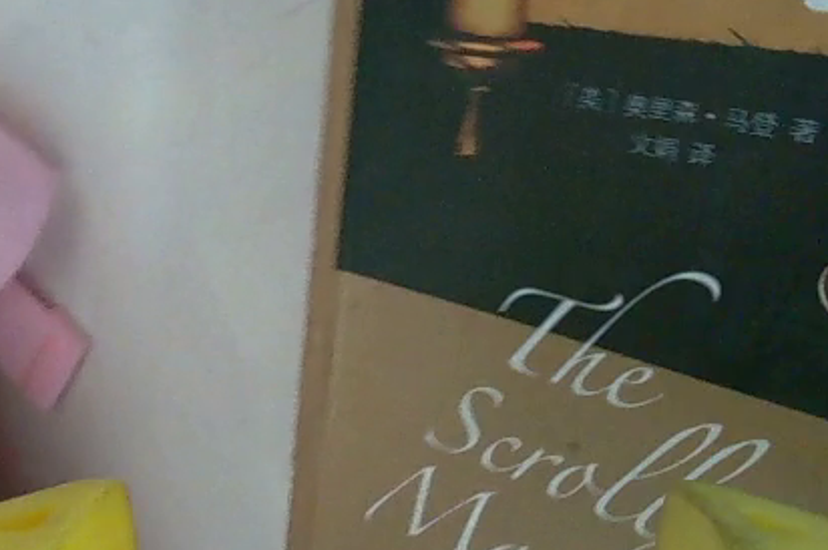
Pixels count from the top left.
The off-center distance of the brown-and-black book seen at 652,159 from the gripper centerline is 34 mm to the right.
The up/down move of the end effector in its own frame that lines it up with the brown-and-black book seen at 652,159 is 35 mm up.
